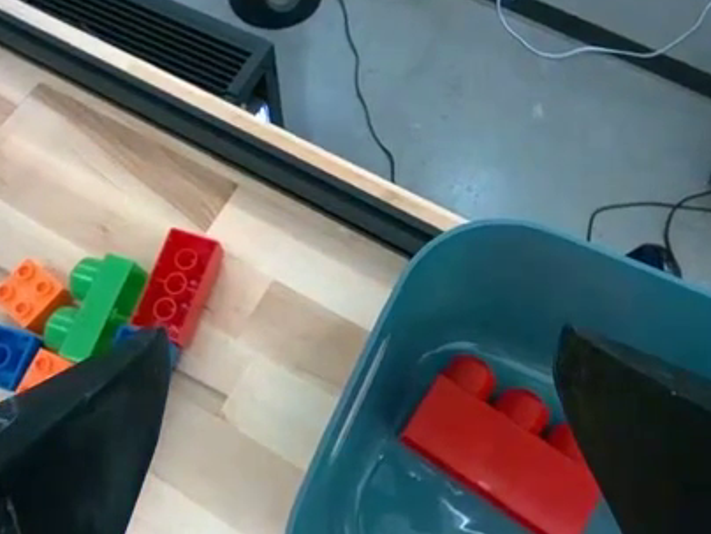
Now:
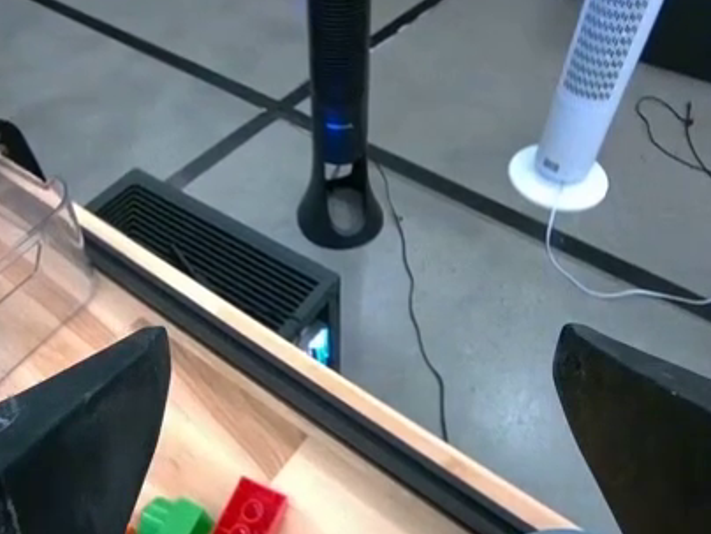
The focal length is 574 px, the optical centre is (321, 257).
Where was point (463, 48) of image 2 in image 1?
out of view
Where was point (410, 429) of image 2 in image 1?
[348, 168]
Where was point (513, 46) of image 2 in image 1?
out of view
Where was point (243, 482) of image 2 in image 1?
[173, 233]
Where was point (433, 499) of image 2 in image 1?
[370, 230]
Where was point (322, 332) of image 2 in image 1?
[263, 110]
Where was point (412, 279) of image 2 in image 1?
[357, 54]
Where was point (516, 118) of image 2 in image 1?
out of view
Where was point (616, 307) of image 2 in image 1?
[566, 67]
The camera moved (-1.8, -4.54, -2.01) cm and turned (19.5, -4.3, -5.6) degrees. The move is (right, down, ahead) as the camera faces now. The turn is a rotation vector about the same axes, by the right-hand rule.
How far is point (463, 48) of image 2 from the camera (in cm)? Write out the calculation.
In image 1: out of view, so can't triangulate
Depth by eye ≈ 227.2 cm
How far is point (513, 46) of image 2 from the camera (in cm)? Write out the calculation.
In image 1: out of view, so can't triangulate
Depth by eye ≈ 227.5 cm
